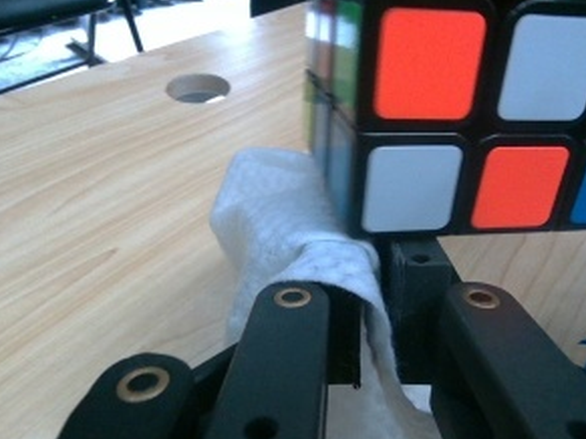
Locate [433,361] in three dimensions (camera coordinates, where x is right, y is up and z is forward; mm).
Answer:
(26, -27, 80)

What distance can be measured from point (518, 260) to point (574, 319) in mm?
40

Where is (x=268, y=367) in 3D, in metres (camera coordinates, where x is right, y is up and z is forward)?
(-0.003, -0.019, 0.057)

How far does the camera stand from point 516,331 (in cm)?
6.2

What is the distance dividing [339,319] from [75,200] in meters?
0.216

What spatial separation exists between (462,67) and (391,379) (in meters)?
0.059

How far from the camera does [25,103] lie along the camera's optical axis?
1.061ft

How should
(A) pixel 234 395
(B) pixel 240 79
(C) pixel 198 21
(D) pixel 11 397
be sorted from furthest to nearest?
1. (C) pixel 198 21
2. (B) pixel 240 79
3. (D) pixel 11 397
4. (A) pixel 234 395

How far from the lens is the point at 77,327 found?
0.194 meters

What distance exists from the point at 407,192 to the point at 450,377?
3.8 cm

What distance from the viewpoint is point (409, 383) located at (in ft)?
0.265

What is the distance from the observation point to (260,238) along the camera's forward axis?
10.0 cm

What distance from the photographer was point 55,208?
246mm

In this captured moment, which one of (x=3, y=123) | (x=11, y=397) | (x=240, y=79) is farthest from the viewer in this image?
(x=240, y=79)

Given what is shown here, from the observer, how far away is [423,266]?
0.248ft

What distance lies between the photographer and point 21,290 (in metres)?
0.206

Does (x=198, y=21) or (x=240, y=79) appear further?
(x=198, y=21)

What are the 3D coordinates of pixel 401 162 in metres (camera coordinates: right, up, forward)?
(0.022, 0.012, 0.088)

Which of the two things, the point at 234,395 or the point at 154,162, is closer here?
the point at 234,395

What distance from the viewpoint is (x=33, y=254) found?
0.222m

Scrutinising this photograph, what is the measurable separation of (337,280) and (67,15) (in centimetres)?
112.4

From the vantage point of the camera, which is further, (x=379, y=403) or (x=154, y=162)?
(x=154, y=162)

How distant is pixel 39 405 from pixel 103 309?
4.5 cm
